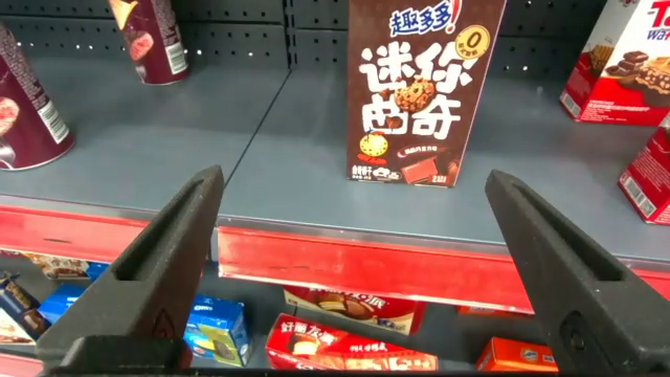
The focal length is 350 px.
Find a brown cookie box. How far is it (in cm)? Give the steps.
Position in the image: (420, 89)
Edges: (349, 89), (480, 93)
Span in the image = √((480 − 349)² + (93 − 89)²) = 131 px
Real span ≈ 8.3 cm
Depth = focal length × real span ÷ span in the image = 350 × 8.3 ÷ 131 = 22.2 cm
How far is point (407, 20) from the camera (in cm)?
19.4
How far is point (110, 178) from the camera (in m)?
0.291
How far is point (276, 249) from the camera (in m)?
0.247
